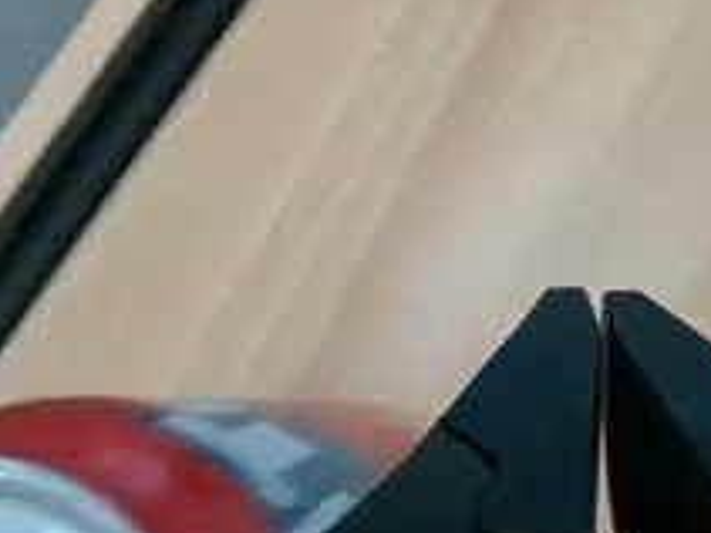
(1) The spot at pixel 557,511 and the spot at pixel 92,200: which is further from the camera?
Solution: The spot at pixel 92,200
(2) Find the distance between the spot at pixel 652,251 and the camera. (in inches)
Solution: Approximately 8.6 in
(3) What's the depth of the spot at pixel 443,312 in this frame? (in inches)
Solution: Approximately 9.0 in
(4) What's the distance to the spot at pixel 611,386 from the camera position? (in inches)
Solution: Approximately 3.4 in
